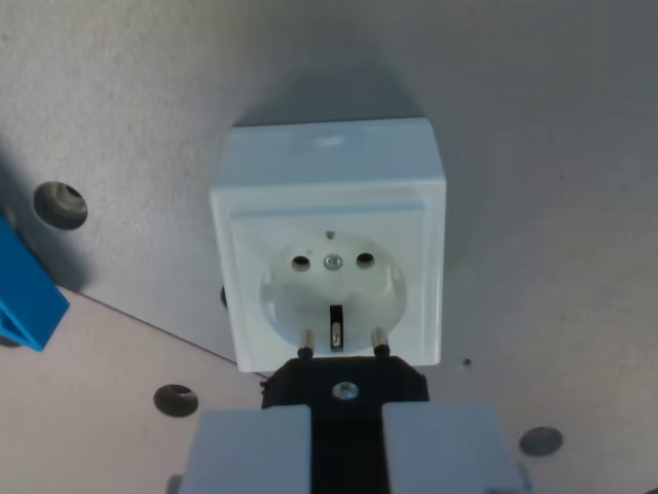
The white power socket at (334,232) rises 4.9 cm from the work surface.
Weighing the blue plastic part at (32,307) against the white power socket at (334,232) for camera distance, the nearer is the white power socket.
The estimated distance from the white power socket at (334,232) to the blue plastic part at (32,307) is 10.7 cm.
